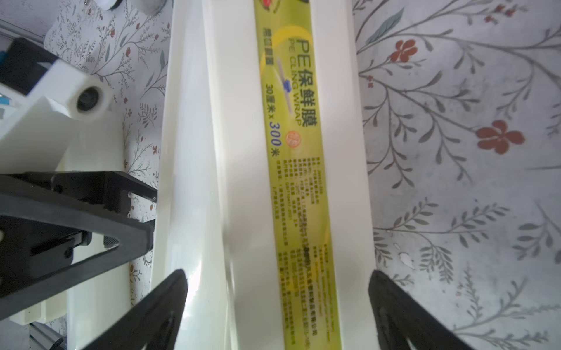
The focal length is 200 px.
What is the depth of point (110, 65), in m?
0.35
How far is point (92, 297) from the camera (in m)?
0.25
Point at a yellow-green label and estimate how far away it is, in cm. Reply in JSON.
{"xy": [291, 152], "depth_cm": 10.4}
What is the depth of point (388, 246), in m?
0.14
